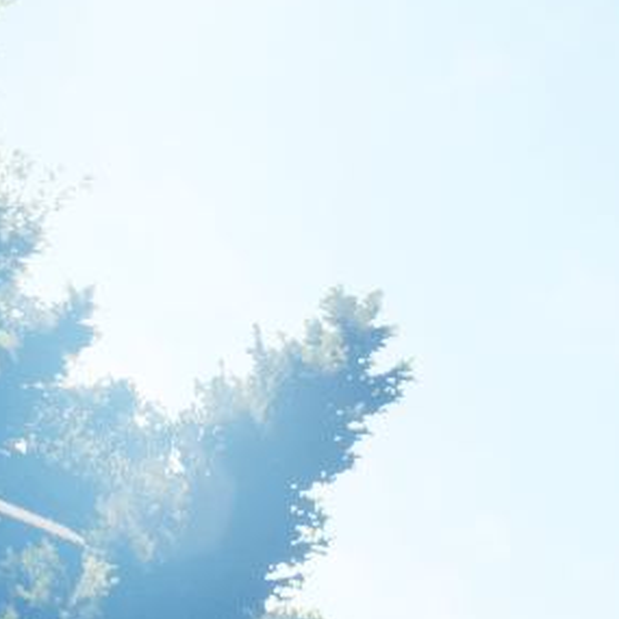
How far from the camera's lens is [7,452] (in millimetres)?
44961

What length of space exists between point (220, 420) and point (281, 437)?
187 cm

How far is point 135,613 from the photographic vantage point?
15.9 metres

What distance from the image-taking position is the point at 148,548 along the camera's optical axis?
16.2 meters

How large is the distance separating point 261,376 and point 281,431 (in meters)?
2.37

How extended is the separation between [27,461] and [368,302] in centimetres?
3222

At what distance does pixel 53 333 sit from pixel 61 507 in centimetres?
1737

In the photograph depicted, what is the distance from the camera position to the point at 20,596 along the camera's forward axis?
16339 millimetres

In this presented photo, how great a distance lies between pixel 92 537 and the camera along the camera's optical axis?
18238 mm

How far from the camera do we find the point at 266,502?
57.6 feet

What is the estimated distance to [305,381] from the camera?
1956 cm

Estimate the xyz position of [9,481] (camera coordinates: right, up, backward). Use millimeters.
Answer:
(-20193, -11605, -43403)

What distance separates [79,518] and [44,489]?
3.23m

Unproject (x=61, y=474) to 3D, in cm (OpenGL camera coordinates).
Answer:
(-1726, -1151, -4549)

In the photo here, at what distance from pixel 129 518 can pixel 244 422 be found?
3.86 meters

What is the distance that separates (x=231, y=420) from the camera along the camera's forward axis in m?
18.7

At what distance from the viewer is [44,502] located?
4459cm

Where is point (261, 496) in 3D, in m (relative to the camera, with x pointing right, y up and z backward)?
(-1.36, -4.81, -17.87)
